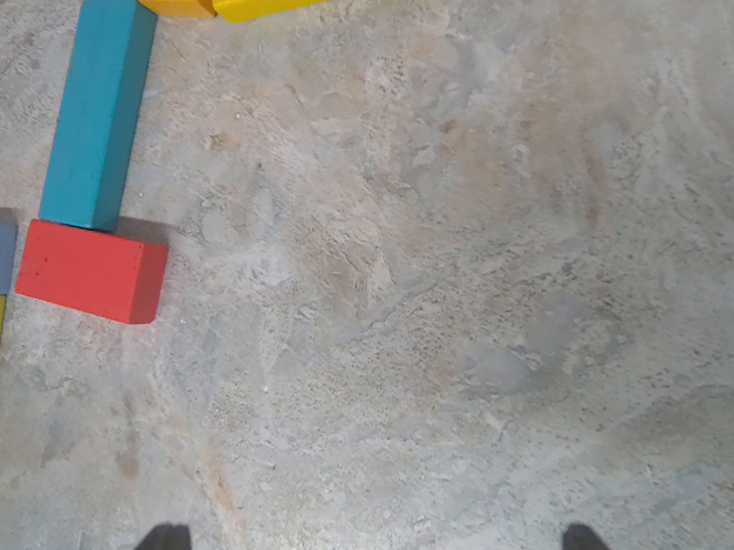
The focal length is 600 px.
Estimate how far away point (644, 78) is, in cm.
18.9
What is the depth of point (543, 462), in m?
0.184
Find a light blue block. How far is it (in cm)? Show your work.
Location: (117, 24)
Endpoints: (61, 104), (136, 119)
Apparent size = √((136 − 61)² + (119 − 104)²) = 76 px
Real size ≈ 3.2 cm
Depth = focal length × real size / apparent size = 600 × 3.2 / 76 = 25.3 cm
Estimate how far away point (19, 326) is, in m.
0.265
